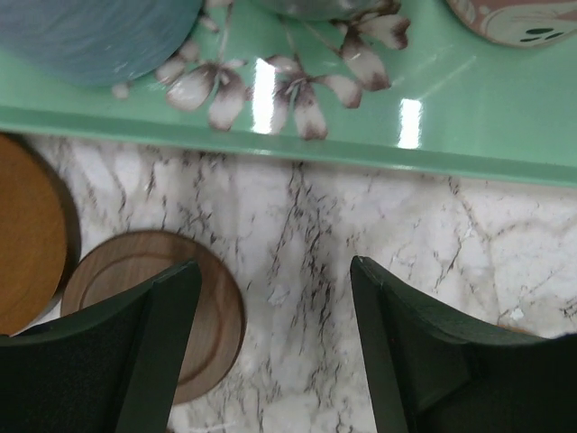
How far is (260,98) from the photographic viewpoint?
166 millimetres

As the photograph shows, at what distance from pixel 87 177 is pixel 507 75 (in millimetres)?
207

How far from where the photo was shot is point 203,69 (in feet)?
0.538

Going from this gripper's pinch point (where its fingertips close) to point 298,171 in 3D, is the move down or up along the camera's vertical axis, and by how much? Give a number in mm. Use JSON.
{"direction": "up", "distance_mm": 42}

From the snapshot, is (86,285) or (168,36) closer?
(168,36)

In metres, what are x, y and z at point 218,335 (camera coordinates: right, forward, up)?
(-0.036, 0.173, -0.056)

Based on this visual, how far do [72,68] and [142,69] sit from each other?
0.027 m

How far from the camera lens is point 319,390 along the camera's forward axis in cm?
18.3

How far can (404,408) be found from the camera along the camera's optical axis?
0.084m

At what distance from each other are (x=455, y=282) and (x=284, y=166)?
0.104m

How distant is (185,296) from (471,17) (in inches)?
6.40

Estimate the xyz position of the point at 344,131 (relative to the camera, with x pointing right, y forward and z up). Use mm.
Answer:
(25, 169, 43)

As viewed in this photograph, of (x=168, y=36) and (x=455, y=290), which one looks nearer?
(x=168, y=36)

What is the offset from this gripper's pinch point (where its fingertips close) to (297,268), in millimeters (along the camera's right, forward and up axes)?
(10, 27, -5)

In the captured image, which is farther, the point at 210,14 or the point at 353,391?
the point at 353,391

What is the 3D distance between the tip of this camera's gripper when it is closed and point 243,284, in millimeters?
35

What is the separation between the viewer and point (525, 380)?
0.151 feet

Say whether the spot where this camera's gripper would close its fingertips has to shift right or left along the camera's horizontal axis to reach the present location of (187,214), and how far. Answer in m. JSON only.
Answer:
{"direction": "left", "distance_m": 0.044}

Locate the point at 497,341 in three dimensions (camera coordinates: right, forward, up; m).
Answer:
(0.035, 0.060, -0.021)

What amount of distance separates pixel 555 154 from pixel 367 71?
10.1cm

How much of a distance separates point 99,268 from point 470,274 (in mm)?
183

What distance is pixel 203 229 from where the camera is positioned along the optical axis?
0.570 ft

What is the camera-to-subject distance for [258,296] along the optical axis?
0.582ft

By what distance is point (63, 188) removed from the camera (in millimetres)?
167

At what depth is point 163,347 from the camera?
10.6 centimetres
